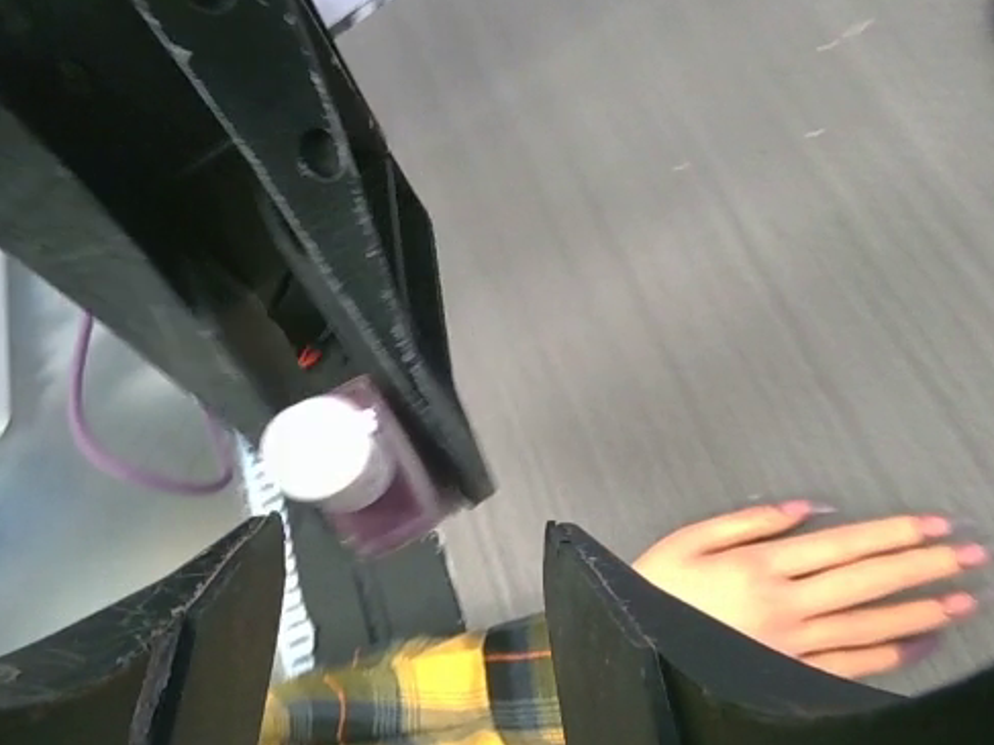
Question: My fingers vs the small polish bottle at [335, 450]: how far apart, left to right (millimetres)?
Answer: Roughly 11 millimetres left for the small polish bottle at [335, 450].

